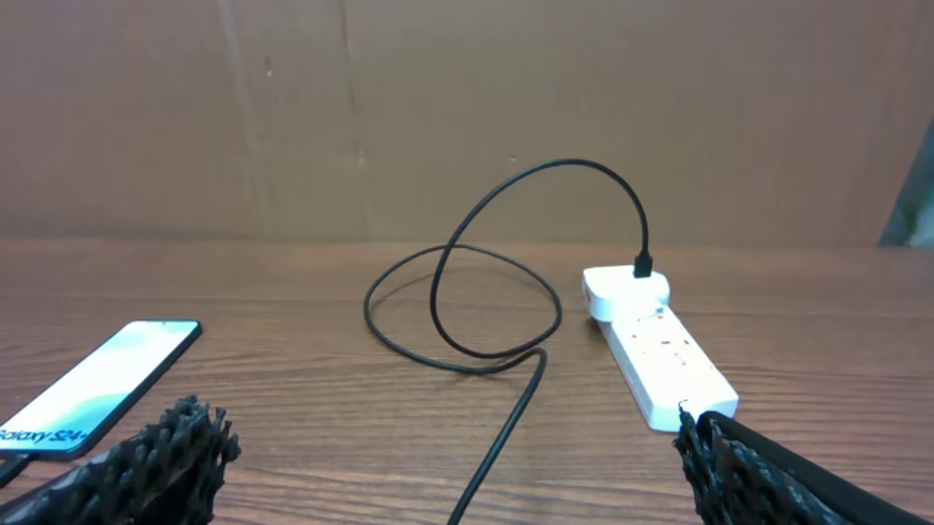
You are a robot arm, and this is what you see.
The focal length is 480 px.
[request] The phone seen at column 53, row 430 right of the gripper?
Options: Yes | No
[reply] No
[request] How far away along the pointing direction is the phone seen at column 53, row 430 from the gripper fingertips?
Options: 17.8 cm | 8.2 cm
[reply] 17.8 cm
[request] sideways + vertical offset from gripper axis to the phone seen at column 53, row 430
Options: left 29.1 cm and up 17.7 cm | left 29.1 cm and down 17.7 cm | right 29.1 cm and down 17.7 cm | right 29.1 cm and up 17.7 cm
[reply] left 29.1 cm and down 17.7 cm
